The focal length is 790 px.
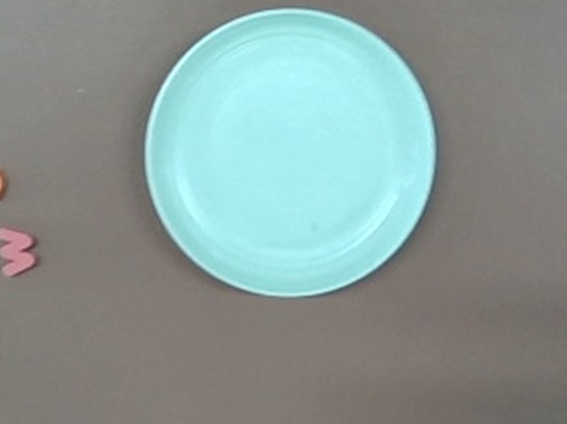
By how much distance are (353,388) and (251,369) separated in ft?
0.257

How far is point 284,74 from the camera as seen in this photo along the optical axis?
1.835 feet

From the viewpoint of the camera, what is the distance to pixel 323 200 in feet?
1.878

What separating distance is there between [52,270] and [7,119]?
4.49 inches

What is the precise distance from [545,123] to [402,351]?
0.643 feet

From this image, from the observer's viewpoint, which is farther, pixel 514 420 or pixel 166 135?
pixel 514 420

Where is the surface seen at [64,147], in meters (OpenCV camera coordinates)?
(-0.158, -0.046, 0.570)

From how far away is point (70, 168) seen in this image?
0.572m

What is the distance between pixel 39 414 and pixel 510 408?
359 millimetres

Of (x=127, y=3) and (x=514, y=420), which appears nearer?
(x=127, y=3)

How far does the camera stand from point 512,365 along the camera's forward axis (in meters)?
0.592

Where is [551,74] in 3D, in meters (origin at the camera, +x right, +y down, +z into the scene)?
(0.191, -0.098, 0.567)

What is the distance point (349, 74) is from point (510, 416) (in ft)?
0.935

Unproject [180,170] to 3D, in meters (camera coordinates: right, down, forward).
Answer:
(-0.073, -0.029, 0.562)

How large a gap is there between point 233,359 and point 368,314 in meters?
0.106

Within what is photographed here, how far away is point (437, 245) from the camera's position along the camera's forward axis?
1.906 feet

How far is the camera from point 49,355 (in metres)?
0.589

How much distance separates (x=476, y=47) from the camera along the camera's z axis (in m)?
0.564

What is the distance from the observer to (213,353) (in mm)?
590

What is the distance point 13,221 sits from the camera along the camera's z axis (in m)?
0.576
